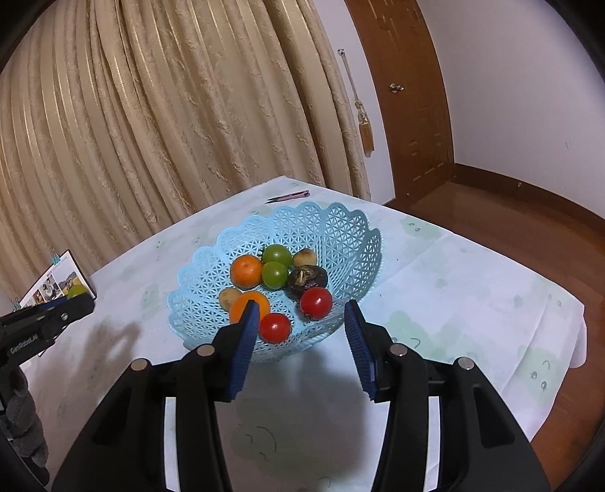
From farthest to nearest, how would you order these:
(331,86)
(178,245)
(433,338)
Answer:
(331,86), (178,245), (433,338)

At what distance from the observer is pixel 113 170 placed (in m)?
0.662

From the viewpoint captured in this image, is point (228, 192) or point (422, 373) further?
point (228, 192)

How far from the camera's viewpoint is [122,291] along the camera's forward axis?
0.371m

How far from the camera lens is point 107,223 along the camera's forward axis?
28.88 inches

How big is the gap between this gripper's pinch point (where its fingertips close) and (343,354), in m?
0.070

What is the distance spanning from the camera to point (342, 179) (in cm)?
112.5

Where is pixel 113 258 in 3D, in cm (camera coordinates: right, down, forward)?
(-84.0, 4.8, 80.4)

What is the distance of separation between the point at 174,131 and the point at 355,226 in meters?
0.803

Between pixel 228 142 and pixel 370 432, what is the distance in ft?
3.039

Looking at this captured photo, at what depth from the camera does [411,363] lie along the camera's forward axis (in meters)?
0.066

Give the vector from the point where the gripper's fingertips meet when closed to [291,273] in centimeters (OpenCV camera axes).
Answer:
(-0.9, -1.2, 10.2)

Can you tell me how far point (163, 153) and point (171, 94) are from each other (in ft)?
0.861

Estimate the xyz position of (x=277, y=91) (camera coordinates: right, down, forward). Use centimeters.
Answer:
(-9.9, -70.2, 87.3)

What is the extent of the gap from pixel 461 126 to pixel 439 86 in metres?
0.444

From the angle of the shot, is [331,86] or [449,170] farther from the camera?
[449,170]

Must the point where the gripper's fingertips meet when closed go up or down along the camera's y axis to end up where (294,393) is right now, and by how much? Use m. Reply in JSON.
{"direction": "down", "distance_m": 0.073}

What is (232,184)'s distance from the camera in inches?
38.37

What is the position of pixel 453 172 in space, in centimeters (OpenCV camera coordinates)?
(163.4, -80.3, 198.1)

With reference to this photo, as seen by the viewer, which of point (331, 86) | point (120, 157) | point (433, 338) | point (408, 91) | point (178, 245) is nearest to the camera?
point (433, 338)

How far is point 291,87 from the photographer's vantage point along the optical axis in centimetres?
86.1

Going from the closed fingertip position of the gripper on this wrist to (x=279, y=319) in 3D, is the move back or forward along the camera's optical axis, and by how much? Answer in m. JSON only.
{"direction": "forward", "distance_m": 0.057}

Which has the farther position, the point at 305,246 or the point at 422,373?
the point at 305,246

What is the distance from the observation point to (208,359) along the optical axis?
0.230 feet

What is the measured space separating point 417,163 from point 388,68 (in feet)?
2.650

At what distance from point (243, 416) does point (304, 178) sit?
1.091 metres

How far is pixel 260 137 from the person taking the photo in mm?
954
